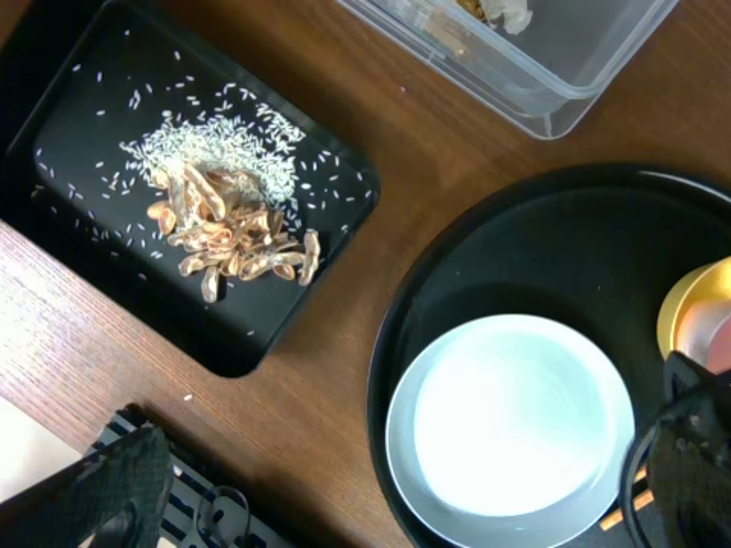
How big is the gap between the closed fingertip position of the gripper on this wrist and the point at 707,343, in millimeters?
274

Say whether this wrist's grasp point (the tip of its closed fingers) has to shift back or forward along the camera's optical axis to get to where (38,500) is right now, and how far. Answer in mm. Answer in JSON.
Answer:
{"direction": "back", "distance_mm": 25}

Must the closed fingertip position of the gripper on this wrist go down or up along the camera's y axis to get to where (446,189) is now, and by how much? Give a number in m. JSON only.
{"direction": "up", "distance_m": 0.099}

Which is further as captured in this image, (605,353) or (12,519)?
(605,353)

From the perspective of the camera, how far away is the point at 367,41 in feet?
1.237

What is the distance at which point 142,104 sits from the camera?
1.298ft

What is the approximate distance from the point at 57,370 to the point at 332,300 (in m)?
0.233

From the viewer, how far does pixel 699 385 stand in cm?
22.4

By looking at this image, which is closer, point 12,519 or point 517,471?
point 12,519

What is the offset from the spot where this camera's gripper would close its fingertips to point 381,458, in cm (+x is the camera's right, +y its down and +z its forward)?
(0.4, 10.8, 28.5)

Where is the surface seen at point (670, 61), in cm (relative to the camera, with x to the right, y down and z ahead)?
(23.3, -16.2, 35.3)

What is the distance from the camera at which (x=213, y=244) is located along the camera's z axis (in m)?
0.389

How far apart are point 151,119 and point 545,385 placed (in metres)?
0.368

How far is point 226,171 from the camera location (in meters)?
0.389

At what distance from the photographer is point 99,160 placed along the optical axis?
0.403 m

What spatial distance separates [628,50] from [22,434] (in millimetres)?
570

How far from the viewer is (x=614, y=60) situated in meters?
0.350

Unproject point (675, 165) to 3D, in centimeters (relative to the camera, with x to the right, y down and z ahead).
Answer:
(23.9, -8.4, 35.7)

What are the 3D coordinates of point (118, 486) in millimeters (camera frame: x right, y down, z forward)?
(-39, 34, 83)

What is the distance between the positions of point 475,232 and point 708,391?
197 millimetres

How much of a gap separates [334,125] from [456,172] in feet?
0.329

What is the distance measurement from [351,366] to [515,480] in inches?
6.30

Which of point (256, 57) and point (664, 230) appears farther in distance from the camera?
point (256, 57)

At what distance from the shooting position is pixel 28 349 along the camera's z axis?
1.394ft

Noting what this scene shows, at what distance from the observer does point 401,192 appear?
38.2 centimetres
